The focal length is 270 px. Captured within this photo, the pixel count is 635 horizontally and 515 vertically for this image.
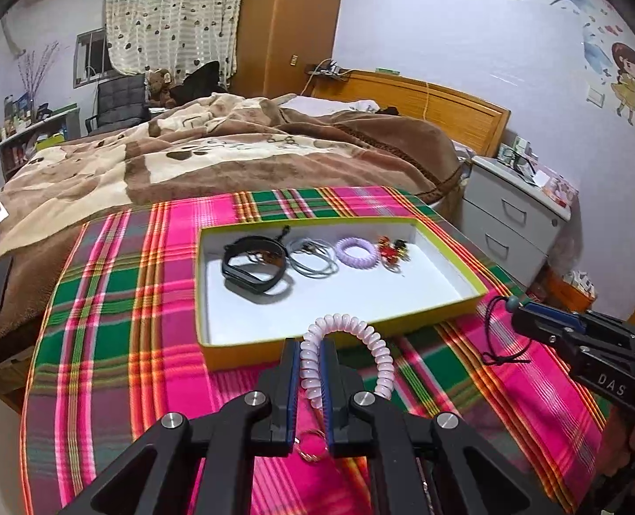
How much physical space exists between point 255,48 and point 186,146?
1542mm

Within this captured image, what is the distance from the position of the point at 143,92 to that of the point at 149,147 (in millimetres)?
1641

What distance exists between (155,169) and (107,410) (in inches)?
26.24

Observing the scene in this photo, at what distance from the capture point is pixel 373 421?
0.218ft

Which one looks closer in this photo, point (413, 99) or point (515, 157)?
point (515, 157)

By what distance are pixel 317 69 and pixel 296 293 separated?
2038 mm

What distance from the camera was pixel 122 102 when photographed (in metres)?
1.545

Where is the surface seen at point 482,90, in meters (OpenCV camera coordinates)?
(0.846, -0.880, 0.998)

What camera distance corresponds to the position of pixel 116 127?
1421 millimetres

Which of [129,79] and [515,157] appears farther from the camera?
[129,79]

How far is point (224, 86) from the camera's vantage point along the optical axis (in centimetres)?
207.1

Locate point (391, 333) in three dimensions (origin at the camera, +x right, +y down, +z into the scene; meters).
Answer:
(0.065, 0.066, 0.223)

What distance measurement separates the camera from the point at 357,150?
922 mm

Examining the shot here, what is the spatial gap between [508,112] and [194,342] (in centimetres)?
142.8

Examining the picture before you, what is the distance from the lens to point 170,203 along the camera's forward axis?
0.368 metres

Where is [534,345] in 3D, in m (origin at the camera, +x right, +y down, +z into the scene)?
(0.266, 0.101, 0.237)

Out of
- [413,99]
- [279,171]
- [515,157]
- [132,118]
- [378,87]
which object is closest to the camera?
[279,171]

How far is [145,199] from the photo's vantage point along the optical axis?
490 millimetres

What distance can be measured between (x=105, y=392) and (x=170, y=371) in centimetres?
6.1

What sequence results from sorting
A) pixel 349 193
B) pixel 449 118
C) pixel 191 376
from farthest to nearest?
pixel 449 118, pixel 349 193, pixel 191 376

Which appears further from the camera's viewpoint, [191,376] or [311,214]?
[311,214]

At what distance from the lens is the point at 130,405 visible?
13.7cm

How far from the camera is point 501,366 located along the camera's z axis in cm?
21.0
